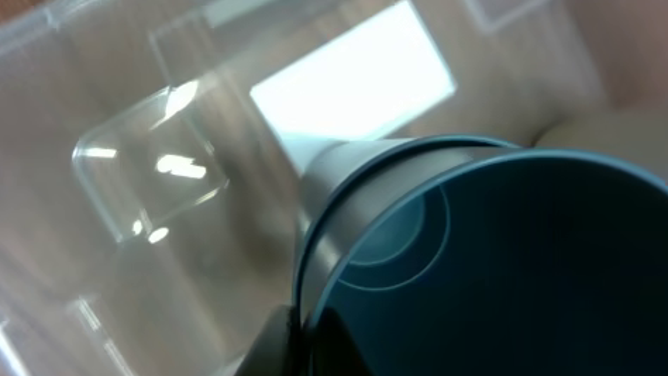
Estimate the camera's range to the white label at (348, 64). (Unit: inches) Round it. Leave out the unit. 12
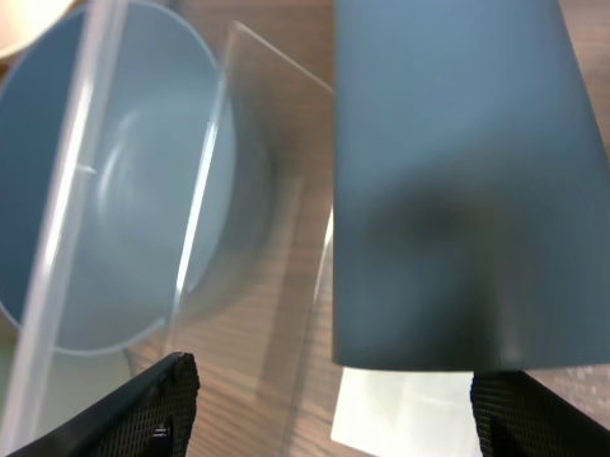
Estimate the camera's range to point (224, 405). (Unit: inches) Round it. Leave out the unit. 9
